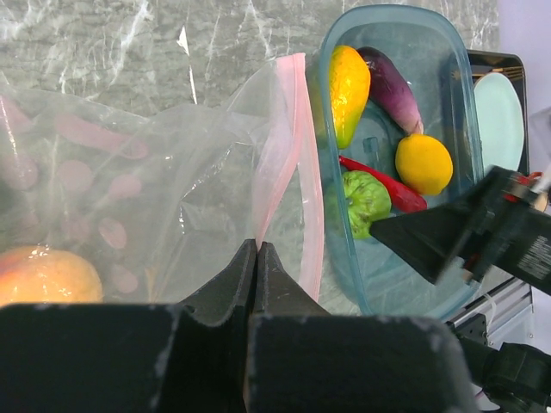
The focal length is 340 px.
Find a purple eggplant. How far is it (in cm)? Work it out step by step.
Pixel: (391, 92)
Edge pixels: (375, 102), (404, 80)
Apparent size = √((404 - 375)² + (102 - 80)²) = 36 px
Actual size ≈ 4.5 cm
Depth = focal length × actual size / apparent size = 340 × 4.5 / 36 = 42.5 cm
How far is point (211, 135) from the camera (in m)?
0.332
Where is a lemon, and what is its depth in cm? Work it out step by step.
Pixel: (424, 159)
Edge pixels: (424, 135), (424, 194)
Apparent size = 194 - 135 = 59 px
Actual size ≈ 7.7 cm
Depth = focal length × actual size / apparent size = 340 × 7.7 / 59 = 44.4 cm
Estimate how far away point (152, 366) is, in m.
0.031
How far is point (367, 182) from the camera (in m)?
0.362
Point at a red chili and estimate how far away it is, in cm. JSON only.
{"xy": [406, 200], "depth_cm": 43.1}
